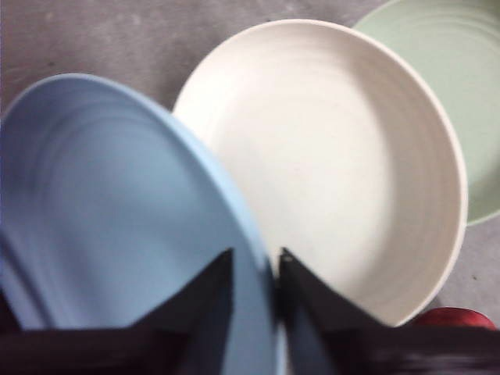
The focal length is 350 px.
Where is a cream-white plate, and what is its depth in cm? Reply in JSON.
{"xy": [336, 142], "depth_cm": 21.9}
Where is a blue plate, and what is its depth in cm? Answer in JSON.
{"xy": [119, 207], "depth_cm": 18.9}
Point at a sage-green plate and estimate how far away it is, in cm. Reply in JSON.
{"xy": [448, 38], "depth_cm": 29.8}
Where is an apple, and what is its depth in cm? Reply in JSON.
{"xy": [441, 316], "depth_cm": 35.1}
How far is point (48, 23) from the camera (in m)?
0.311
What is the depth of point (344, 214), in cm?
22.5
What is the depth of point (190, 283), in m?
0.101
